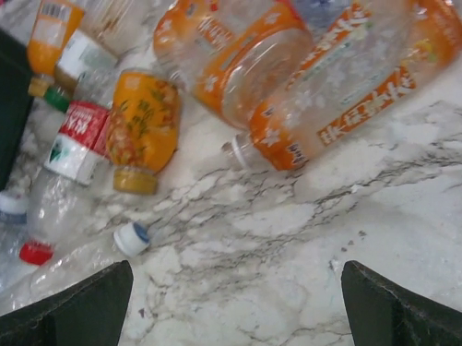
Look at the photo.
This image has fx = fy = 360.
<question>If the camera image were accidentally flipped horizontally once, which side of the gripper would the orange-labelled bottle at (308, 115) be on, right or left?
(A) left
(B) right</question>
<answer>(A) left</answer>
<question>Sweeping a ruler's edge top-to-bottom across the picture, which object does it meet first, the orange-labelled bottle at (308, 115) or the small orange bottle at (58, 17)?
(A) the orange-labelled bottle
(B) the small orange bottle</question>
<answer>(B) the small orange bottle</answer>
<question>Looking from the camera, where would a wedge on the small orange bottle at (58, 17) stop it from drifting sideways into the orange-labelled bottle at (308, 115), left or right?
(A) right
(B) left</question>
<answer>(A) right</answer>
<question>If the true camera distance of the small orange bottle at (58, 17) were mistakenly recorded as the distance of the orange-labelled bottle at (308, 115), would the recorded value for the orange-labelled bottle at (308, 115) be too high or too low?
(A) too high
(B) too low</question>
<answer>(A) too high</answer>
